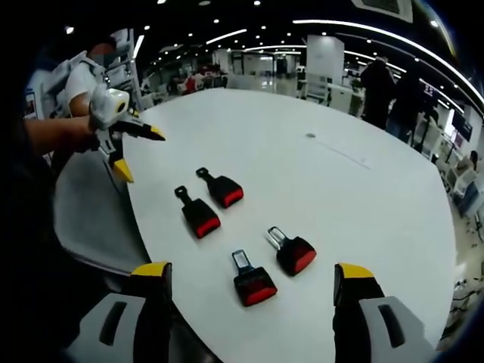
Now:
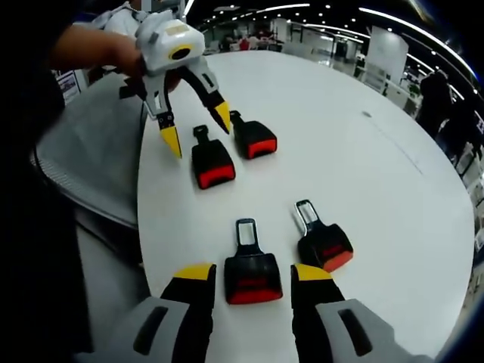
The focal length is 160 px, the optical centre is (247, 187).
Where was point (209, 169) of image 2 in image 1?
[201, 224]
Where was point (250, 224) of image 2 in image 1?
[241, 253]
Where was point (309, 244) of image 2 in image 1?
[284, 255]
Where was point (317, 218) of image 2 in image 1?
[284, 237]
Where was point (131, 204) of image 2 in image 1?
[145, 262]
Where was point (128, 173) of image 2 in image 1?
[131, 237]
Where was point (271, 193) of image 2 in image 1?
[248, 229]
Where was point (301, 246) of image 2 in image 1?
[278, 258]
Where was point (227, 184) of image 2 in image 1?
[216, 230]
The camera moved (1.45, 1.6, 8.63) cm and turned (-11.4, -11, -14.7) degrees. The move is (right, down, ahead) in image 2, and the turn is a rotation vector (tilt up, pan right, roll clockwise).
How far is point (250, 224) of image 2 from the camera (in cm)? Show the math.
In image 1: (241, 253)
Lens distortion: too large to triangulate
Depth by eye: about 17.9 cm
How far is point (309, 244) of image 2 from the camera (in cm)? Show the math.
In image 1: (284, 255)
Lens distortion: too large to triangulate
Depth by eye: about 14.3 cm
